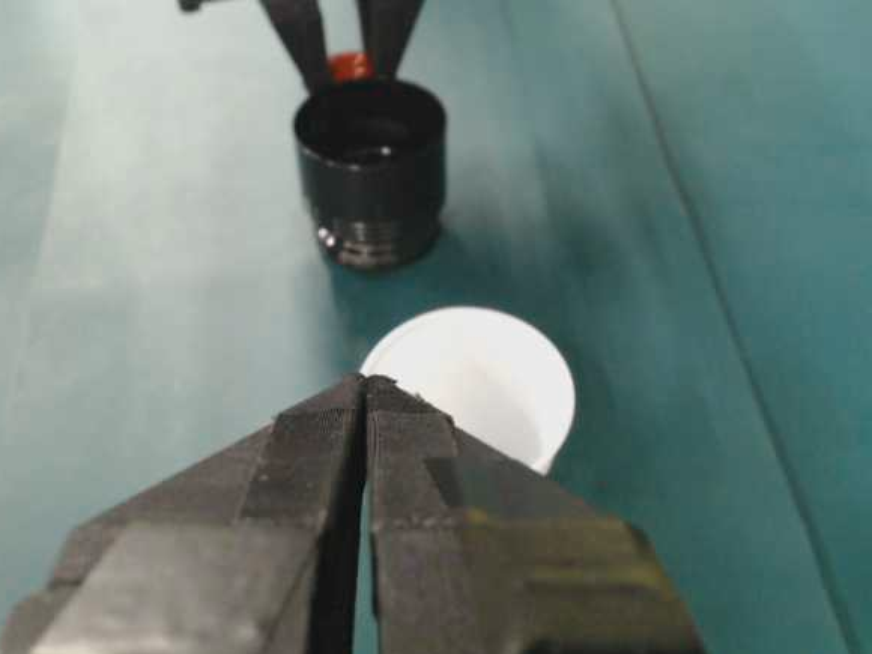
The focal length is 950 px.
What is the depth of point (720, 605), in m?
0.346
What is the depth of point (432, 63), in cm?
56.2
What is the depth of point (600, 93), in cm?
52.9
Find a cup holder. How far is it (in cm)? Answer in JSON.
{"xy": [372, 169], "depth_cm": 38.1}
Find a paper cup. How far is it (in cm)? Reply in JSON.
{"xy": [489, 378], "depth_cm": 36.6}
